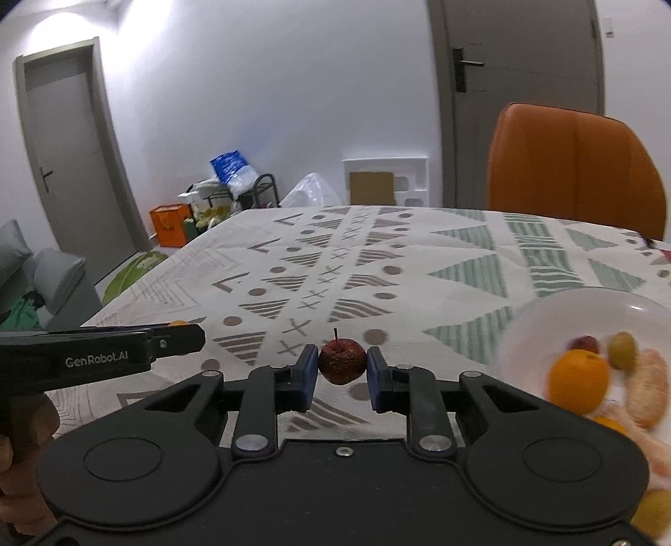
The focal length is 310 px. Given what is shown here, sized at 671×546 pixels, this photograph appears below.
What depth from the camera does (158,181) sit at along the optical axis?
220.6 centimetres

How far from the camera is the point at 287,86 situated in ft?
5.00

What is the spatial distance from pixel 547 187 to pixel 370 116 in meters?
1.20

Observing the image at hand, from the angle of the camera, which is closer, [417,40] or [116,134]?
[417,40]

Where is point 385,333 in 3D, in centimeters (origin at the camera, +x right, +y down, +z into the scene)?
(3.1, 4.3, 23.8)

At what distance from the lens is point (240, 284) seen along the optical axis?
0.33 m

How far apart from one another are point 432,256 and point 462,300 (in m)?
0.08

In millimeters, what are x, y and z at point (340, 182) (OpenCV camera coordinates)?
(-25, -553, 1760)

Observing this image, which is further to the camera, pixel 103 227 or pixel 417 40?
pixel 103 227

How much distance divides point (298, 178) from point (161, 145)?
1255mm

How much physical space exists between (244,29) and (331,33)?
567 millimetres

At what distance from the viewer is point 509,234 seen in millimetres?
340

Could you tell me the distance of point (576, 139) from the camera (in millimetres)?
510

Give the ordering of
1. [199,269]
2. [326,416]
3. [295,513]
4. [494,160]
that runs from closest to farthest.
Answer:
[295,513]
[326,416]
[199,269]
[494,160]

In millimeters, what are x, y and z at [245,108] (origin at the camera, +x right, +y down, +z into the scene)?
(-617, -1045, 1673)

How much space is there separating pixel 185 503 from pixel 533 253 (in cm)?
35.8

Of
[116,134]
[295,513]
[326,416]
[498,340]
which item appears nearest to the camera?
[295,513]

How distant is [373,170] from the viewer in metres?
1.63

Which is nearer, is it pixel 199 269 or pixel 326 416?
pixel 326 416

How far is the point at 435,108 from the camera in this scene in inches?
53.61

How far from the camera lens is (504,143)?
1.712 ft

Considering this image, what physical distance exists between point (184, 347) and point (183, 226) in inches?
92.11

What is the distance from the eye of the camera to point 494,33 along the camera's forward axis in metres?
1.03
